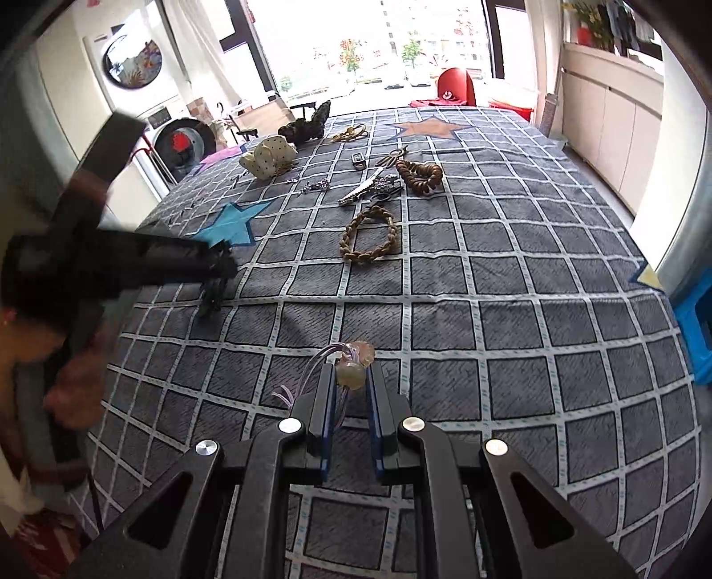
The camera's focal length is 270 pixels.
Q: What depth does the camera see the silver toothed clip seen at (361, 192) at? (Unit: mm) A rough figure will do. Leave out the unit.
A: 255
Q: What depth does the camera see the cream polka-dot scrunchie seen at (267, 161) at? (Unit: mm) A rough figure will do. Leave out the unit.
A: 334
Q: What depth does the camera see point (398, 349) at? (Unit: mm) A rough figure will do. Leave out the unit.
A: 151
